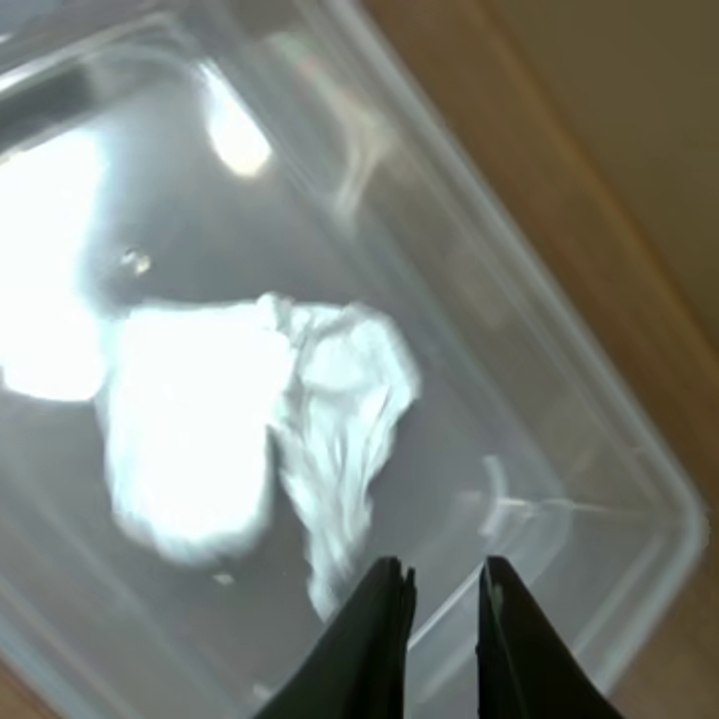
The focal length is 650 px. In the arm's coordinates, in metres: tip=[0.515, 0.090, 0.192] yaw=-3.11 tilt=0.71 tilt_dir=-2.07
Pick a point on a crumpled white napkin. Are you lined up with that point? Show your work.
Crumpled white napkin: at (266, 432)
Going straight down, the gripper lands at: (258, 497)
Offset right in the image ≈ 0.002 m
Offset up in the image ≈ 0.027 m
Image right, in the arm's axes = (cos(yaw), sin(yaw)) = (cos(-3.11), sin(-3.11)) = (-1.000, -0.032)
Image up, in the arm's axes = (-sin(yaw), cos(yaw)) = (0.032, -1.000)
Move = offset right × image right + offset up × image up = 0.002 × (-1.000, -0.032) + 0.027 × (0.032, -1.000) = (-0.001, -0.027) m
New position = tip + move = (0.515, 0.090) + (-0.001, -0.027) = (0.514, 0.063) m
Distance to move = √((-0.001)² + (-0.027)²) = 0.027 m
Lined up (within 0.02 m)? 0.027 ≥ 0.02, so no
